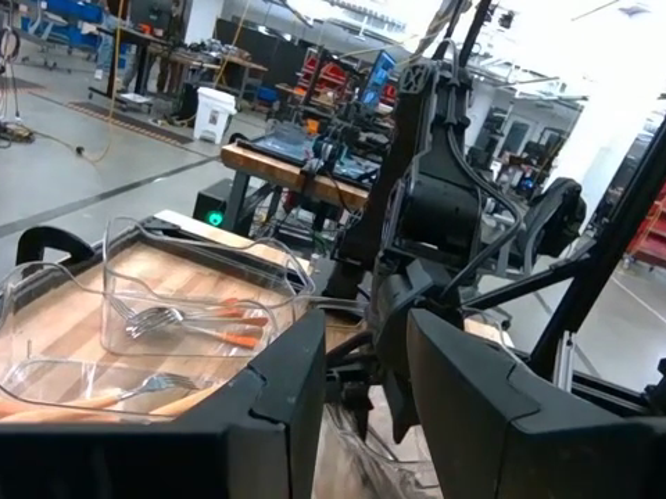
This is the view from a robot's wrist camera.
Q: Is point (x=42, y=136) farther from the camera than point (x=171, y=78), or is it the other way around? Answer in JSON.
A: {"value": "point (x=171, y=78)"}
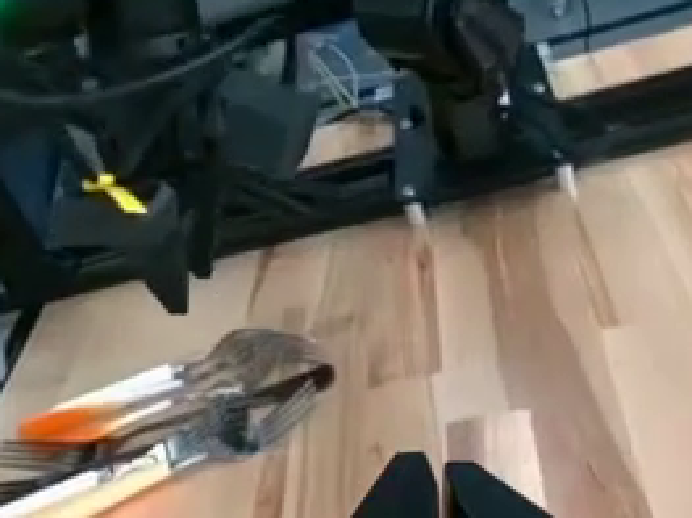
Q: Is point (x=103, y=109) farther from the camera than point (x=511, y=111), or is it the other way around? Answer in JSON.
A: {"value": "point (x=511, y=111)"}
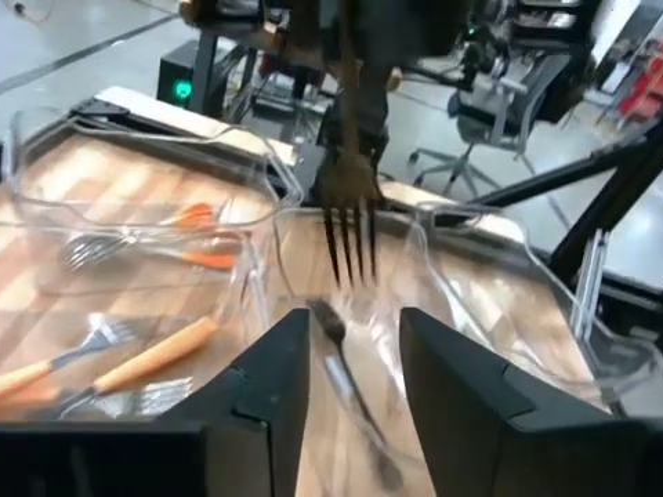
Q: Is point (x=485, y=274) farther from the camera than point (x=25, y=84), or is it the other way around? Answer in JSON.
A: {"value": "point (x=25, y=84)"}
